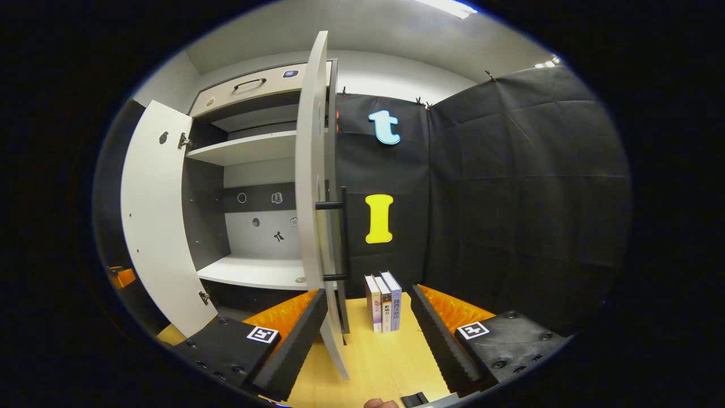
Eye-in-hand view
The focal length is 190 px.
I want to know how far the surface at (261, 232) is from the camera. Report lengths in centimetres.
68.4 centimetres

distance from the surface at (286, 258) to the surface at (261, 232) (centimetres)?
16.9 centimetres

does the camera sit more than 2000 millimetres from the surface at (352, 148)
nope

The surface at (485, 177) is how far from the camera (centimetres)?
78.7 centimetres

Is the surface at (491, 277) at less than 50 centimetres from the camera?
nope

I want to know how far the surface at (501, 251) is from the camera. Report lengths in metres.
0.686 metres

